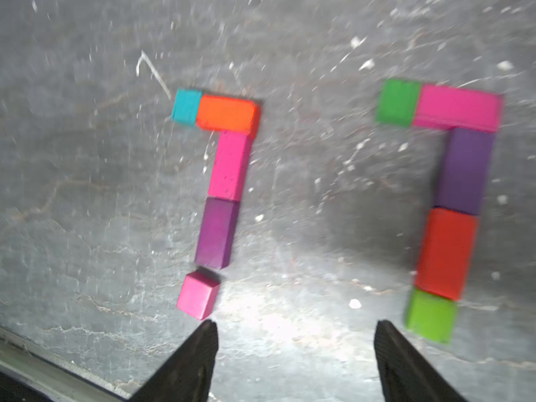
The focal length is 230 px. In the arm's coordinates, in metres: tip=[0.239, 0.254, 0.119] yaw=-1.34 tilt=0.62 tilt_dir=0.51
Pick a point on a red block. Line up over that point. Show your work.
Red block: pixel (448, 242)
Going straight down, the gripper lands at: (324, 278)
Offset right in the image: about 0.097 m
Offset up in the image: about 0.032 m
Image right, in the arm's axes = (cos(yaw), sin(yaw)) = (cos(-1.34), sin(-1.34)) = (0.229, -0.973)
Image up, in the arm's axes = (-sin(yaw), cos(yaw)) = (0.973, 0.229)
Move = offset right * image right + offset up * image up = 0.097 * (0.229, -0.973) + 0.032 * (0.973, 0.229) = (0.053, -0.087) m
Goal = tip + move = (0.239, 0.254) + (0.053, -0.087) = (0.292, 0.167) m
Distance to move = sqrt(0.053^2 + (-0.087)^2) = 0.102 m
Lined up before moving (within 0.02 m)? 0.102 >= 0.02, so no
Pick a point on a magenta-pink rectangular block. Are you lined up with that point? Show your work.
Magenta-pink rectangular block: pixel (448, 108)
Going straight down, the gripper lands at: (324, 278)
Offset right in the image: about 0.101 m
Offset up in the image: about 0.130 m
Image right, in the arm's axes = (cos(yaw), sin(yaw)) = (cos(-1.34), sin(-1.34)) = (0.229, -0.973)
Image up, in the arm's axes = (-sin(yaw), cos(yaw)) = (0.973, 0.229)
Move = offset right * image right + offset up * image up = 0.101 * (0.229, -0.973) + 0.130 * (0.973, 0.229) = (0.150, -0.069) m
Goal = tip + move = (0.239, 0.254) + (0.150, -0.069) = (0.389, 0.185) m
Distance to move = sqrt(0.150^2 + (-0.069)^2) = 0.165 m
Lined up (within 0.02 m)? 0.165 >= 0.02, so no
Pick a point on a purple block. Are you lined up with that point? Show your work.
Purple block: pixel (468, 154)
Going straight down, the gripper lands at: (324, 278)
Offset right in the image: about 0.114 m
Offset up in the image: about 0.095 m
Image right, in the arm's axes = (cos(yaw), sin(yaw)) = (cos(-1.34), sin(-1.34)) = (0.229, -0.973)
Image up, in the arm's axes = (-sin(yaw), cos(yaw)) = (0.973, 0.229)
Move = offset right * image right + offset up * image up = 0.114 * (0.229, -0.973) + 0.095 * (0.973, 0.229) = (0.119, -0.089) m
Goal = tip + move = (0.239, 0.254) + (0.119, -0.089) = (0.358, 0.165) m
Distance to move = sqrt(0.119^2 + (-0.089)^2) = 0.149 m
Lined up (within 0.02 m)? 0.149 >= 0.02, so no
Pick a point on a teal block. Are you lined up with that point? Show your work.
Teal block: pixel (189, 96)
Going straight down, the gripper lands at: (324, 278)
Offset right in the image: about -0.132 m
Offset up in the image: about 0.163 m
Image right, in the arm's axes = (cos(yaw), sin(yaw)) = (cos(-1.34), sin(-1.34)) = (0.229, -0.973)
Image up, in the arm's axes = (-sin(yaw), cos(yaw)) = (0.973, 0.229)
Move = offset right * image right + offset up * image up = -0.132 * (0.229, -0.973) + 0.163 * (0.973, 0.229) = (0.128, 0.166) m
Goal = tip + move = (0.239, 0.254) + (0.128, 0.166) = (0.367, 0.420) m
Distance to move = sqrt(0.128^2 + 0.166^2) = 0.210 m
Lined up (within 0.02 m)? 0.210 >= 0.02, so no
